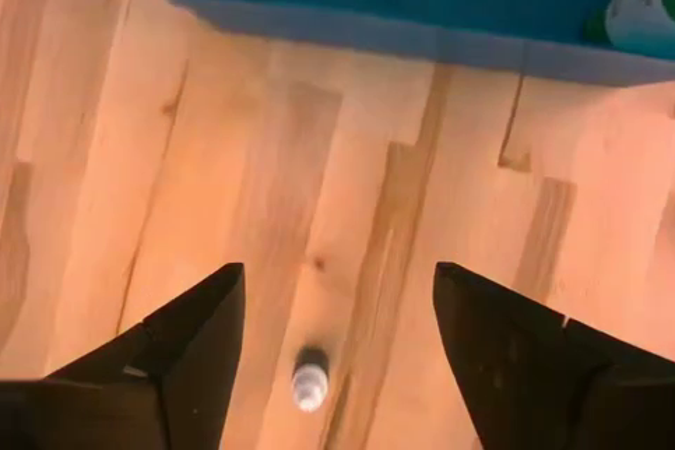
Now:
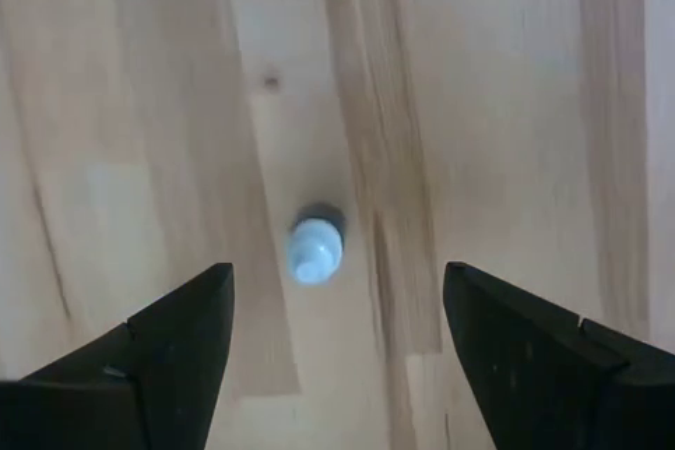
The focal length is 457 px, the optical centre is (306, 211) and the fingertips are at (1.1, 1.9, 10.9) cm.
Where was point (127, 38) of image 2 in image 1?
[241, 201]
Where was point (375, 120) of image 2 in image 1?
[372, 310]
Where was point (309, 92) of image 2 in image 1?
[339, 280]
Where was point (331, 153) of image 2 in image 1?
[337, 323]
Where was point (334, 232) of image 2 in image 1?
[325, 378]
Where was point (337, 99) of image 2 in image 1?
[354, 291]
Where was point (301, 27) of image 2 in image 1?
[351, 240]
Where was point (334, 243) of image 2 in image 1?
[324, 390]
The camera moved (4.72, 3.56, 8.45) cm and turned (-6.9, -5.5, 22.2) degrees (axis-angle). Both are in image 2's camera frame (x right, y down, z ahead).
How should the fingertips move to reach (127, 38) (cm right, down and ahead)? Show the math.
Match in image 1: (241, 201)
Lens distortion: small
Without the rotation = (241, 201) rotated by (6.9, 5.5, -22.2) degrees = (274, 164)
Disparity in x = 274 - 127 = 147 px
Pixels from centre = 274 - 306 = -32 px
Depth = (focal length × move right - pixels from centre × move ahead) / disparity = (457 × 4.72 - (-32) × 8.45) / 147 = (2157.04 - (-270.4)) / 147 = 2427.44 / 147 = 16.5 cm
Right of the camera = (x - centre x) × depth / focal length = (127 - 306) × 16.5 / 457 = -6.5 cm
Down from the camera = (y - centre y) × depth / focal length = (38 - 211) × 16.5 / 457 = -6.2 cm
Offset = (right, down, depth) - fingertips = (-6.5, -6.2, 16.5) - (1.1, 1.9, 10.9) = (-7.6, -8.1, 5.6) cm
If I closed now, would that point be between the fingertips? no
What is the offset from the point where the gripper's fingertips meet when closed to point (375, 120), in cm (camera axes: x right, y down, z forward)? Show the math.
Match in image 1: (372, 310)
Lens distortion: small
Without the rotation = (372, 310) rotated by (6.9, 5.5, -22.2) degrees = (438, 216)
Disparity in y = 216 - 120 = 96 px
Pixels from centre = 216 - 211 = 5 px
Depth = (focal length × move down - pixels from centre × move ahead) / disparity = (457 × 3.56 - 5 × 8.45) / 96 = (1626.92 - 42.25) / 96 = 1584.67 / 96 = 16.5 cm
Right of the camera = (x - centre x) × depth / focal length = (375 - 306) × 16.5 / 457 = 2.5 cm
Down from the camera = (y - centre y) × depth / focal length = (120 - 211) × 16.5 / 457 = -3.3 cm
Offset = (right, down, depth) - fingertips = (2.5, -3.3, 16.5) - (1.1, 1.9, 10.9) = (1.4, -5.2, 5.6) cm
If I closed now, would that point be between the fingertips? no
